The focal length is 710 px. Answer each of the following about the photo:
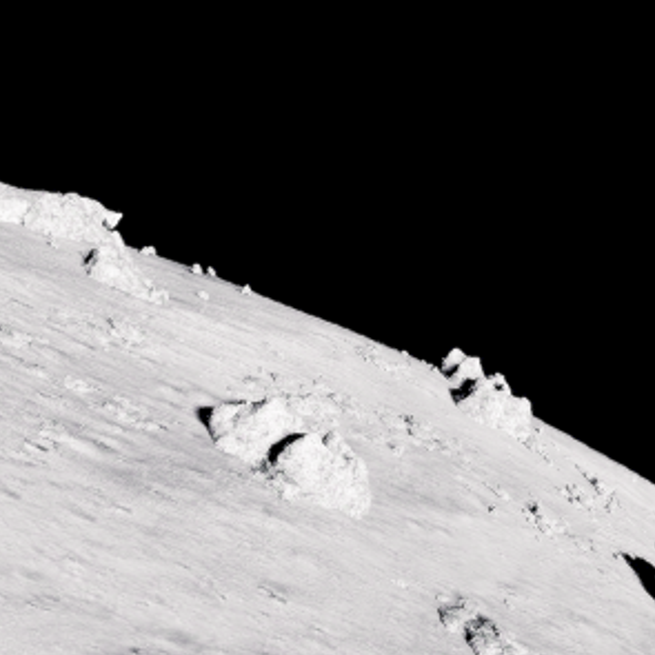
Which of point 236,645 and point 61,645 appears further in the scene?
point 236,645

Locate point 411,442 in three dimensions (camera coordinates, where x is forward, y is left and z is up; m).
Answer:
(40.11, -4.92, -6.81)

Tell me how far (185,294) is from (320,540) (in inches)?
1079

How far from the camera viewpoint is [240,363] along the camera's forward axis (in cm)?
4009

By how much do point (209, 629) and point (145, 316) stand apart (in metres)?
26.2

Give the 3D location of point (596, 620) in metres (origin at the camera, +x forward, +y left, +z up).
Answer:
(29.18, -12.14, -13.29)

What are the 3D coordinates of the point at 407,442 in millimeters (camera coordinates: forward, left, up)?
(39596, -4598, -6722)

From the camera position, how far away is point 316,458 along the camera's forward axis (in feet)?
89.4

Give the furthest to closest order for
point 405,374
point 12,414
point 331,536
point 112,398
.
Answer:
point 405,374
point 112,398
point 331,536
point 12,414

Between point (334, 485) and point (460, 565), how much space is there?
21.3 feet

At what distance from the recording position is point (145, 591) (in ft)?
55.8

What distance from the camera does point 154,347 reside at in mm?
35801

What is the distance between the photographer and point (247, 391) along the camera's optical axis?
36.1 meters

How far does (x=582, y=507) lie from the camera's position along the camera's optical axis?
145 feet

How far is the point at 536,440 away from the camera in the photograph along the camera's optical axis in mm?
53727

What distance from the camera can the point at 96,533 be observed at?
1863 cm

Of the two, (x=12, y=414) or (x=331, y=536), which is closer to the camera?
(x=12, y=414)

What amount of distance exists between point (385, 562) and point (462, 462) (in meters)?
16.8

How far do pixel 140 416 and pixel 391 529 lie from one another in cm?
1067

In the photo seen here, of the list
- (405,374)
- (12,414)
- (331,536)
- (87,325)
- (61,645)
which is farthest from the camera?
(405,374)

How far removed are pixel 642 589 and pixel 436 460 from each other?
46.0 ft

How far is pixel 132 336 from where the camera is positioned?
36211 millimetres
